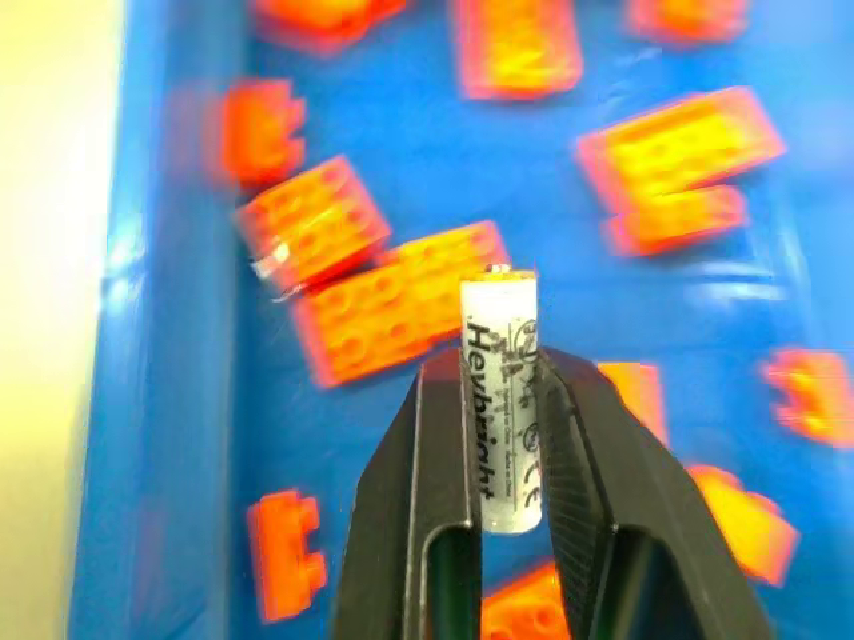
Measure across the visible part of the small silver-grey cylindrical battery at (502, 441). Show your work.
Real size ≈ 4.8 cm
Edges: (498, 270), (505, 534)
Size in pixels = √((505 − 498)² + (534 − 270)²) = 264 px
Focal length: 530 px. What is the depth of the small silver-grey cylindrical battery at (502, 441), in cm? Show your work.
Depth = focal length × real size / size in pixels = 530 × 4.8 / 264 = 9.6 cm
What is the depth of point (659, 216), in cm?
16.0
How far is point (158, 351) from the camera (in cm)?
9.9
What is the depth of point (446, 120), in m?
0.172
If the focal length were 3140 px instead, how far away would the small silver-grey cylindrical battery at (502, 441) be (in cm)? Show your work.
Depth = focal length × real size / size in pixels = 3140 × 4.8 / 264 = 57.1 cm
